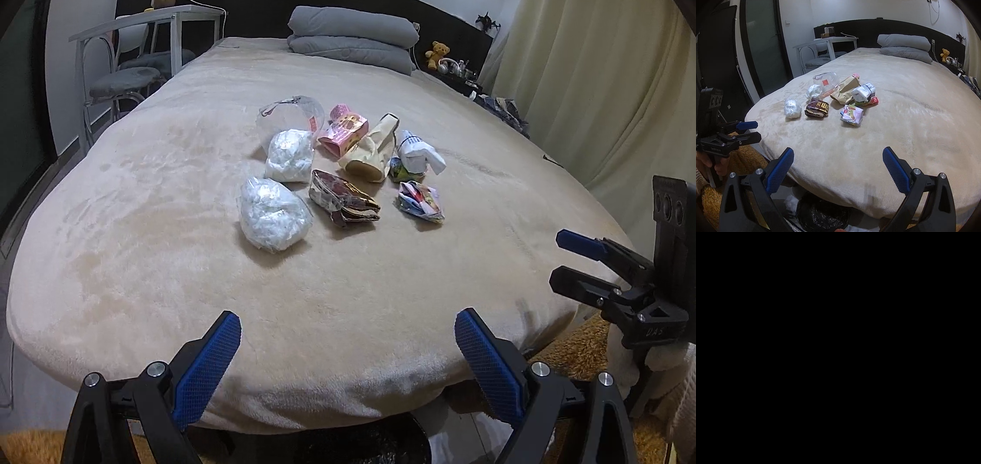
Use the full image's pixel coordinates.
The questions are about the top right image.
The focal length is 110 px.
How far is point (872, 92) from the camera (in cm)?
27.8
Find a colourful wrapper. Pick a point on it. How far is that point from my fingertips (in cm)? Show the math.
Where the fingertips would meet: pixel (837, 148), depth ≈ 12.9 cm
Colourful wrapper: pixel (852, 115), depth ≈ 24.7 cm
Forward = object depth − fingertip depth = 24.7 − 12.9 = 11.8 cm
Right of the fingertips ≈ 3.4 cm
Down from the fingertips ≈ -4.4 cm
Distance = √(forward² + right² + down²) = √(11.8² + 3.4² + (-4.4)²) = 13.0 cm
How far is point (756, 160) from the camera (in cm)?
30.0
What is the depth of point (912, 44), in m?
0.805
